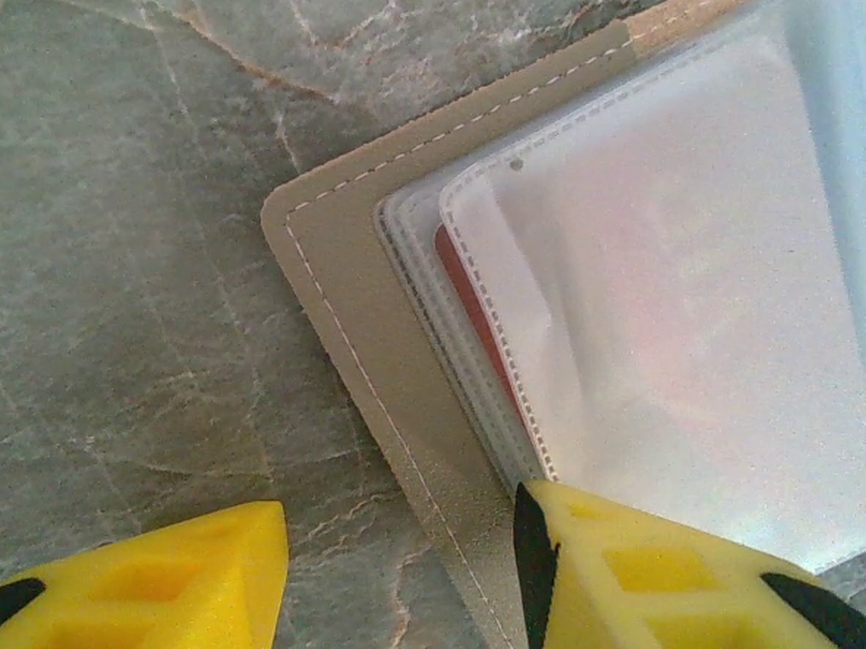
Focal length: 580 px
how far should the hand go to the side and up or down to be in front of the card holder seen at 356,327
Round it. Write numbers in words.
left: one centimetre, up: three centimetres
